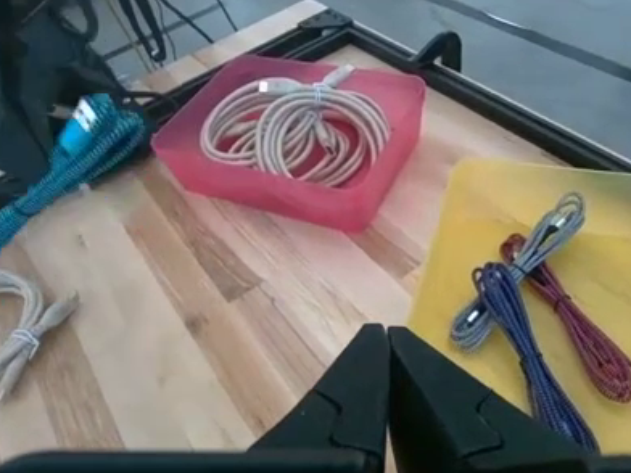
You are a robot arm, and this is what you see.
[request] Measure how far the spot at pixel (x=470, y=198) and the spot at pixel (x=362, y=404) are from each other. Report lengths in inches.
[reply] 17.8 inches.
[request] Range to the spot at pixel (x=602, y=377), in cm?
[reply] 36.3 centimeters.
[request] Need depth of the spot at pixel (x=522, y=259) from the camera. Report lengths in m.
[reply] 0.430 meters.
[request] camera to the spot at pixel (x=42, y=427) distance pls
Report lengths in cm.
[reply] 44.0 centimeters.
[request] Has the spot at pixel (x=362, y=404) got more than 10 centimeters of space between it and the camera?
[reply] No.
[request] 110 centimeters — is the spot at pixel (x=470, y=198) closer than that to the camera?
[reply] Yes.
